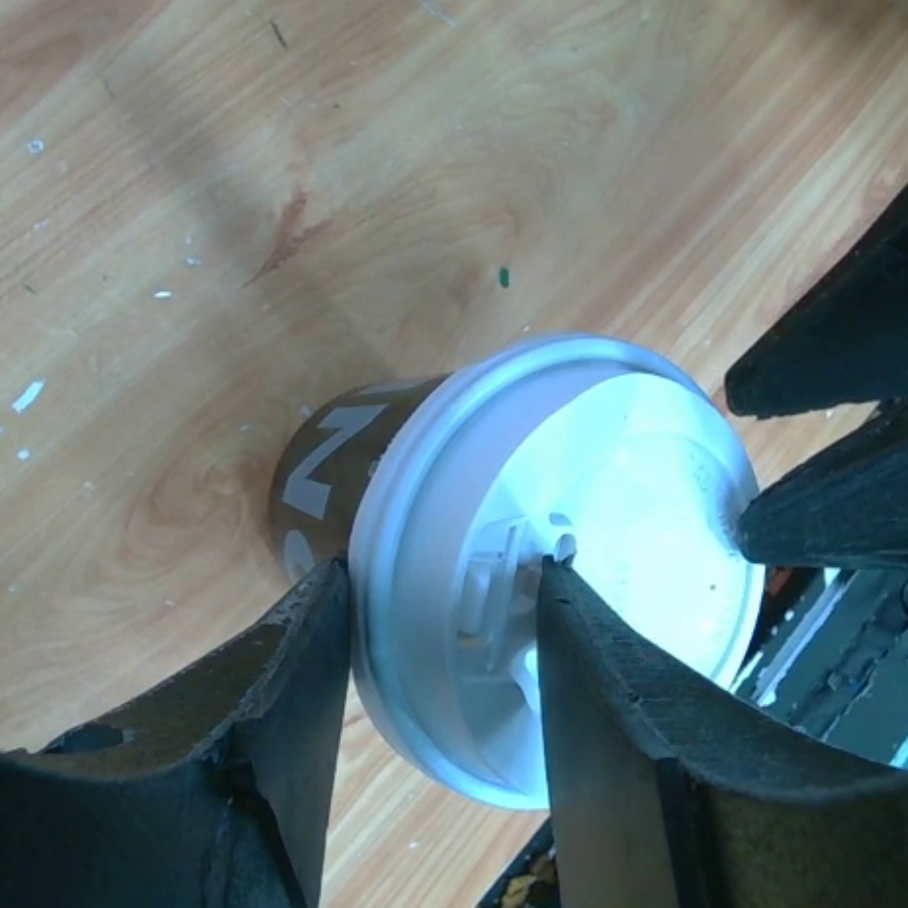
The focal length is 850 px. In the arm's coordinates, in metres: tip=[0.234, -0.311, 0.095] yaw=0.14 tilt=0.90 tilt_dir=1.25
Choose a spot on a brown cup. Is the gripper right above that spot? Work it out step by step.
Brown cup: pixel (335, 449)
Where the gripper would land: (443, 576)
Error right in the image ≈ 0.004 m
Error up in the image ≈ 0.019 m
Image right, in the arm's axes = (cos(yaw), sin(yaw)) = (cos(0.14), sin(0.14)) = (0.990, 0.140)
Image up, in the arm's axes = (-sin(yaw), cos(yaw)) = (-0.140, 0.990)
Move = error right × image right + error up × image up = 0.004 × (0.990, 0.140) + 0.019 × (-0.140, 0.990) = (0.001, 0.019) m
Target = tip + move = (0.234, -0.311) + (0.001, 0.019) = (0.235, -0.292) m
Distance to move = √(0.001² + 0.019²) = 0.019 m
Lined up (within 0.02 m)? 0.019 < 0.02, so yes
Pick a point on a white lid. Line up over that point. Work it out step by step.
White lid: pixel (566, 451)
Where the gripper would land: (443, 576)
Error right in the image ≈ 0.014 m
Error up in the image ≈ 0.023 m
Image right, in the arm's axes = (cos(yaw), sin(yaw)) = (cos(0.14), sin(0.14)) = (0.990, 0.140)
Image up, in the arm's axes = (-sin(yaw), cos(yaw)) = (-0.140, 0.990)
Move = error right × image right + error up × image up = 0.014 × (0.990, 0.140) + 0.023 × (-0.140, 0.990) = (0.011, 0.025) m
Target = tip + move = (0.234, -0.311) + (0.011, 0.025) = (0.245, -0.286) m
Distance to move = √(0.011² + 0.025²) = 0.027 m
Lined up before the move (within 0.02 m)? 0.027 ≥ 0.02, so no
